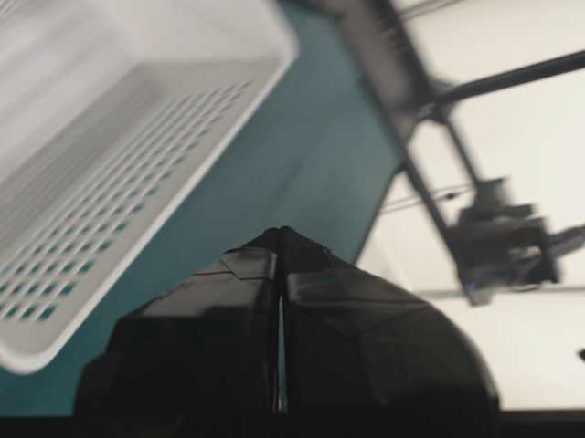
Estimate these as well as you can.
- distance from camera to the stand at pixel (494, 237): 810 millimeters
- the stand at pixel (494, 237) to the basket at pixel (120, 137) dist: 572 millimeters
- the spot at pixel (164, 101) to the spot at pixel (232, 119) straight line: 110 millimeters
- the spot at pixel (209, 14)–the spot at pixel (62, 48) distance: 105 millimeters
